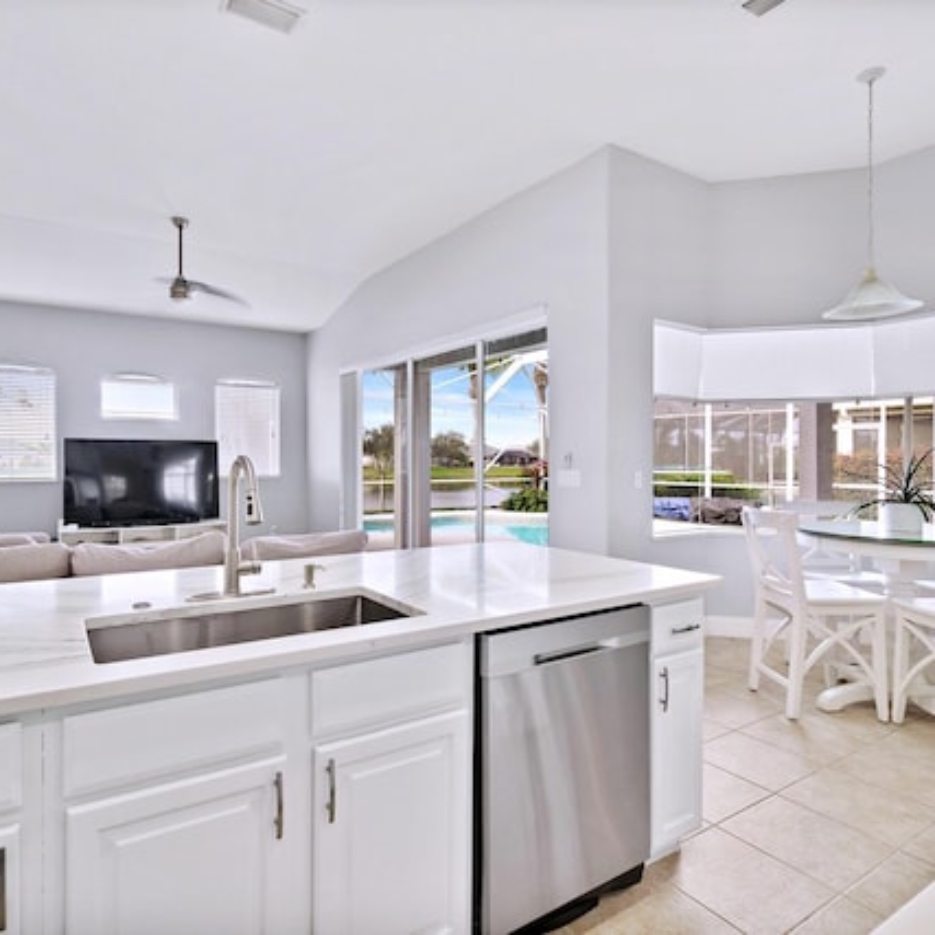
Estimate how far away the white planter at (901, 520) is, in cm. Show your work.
Opposite edges: (877, 518), (925, 520)
Physical span ≈ 24.5 cm
Span in the image = √((925 - 877)² + (520 - 518)²) = 48 px
Focal length ≈ 600 px
Distance = focal length × physical span / span in the image = 600 × 24.5 / 48 = 306.2 cm
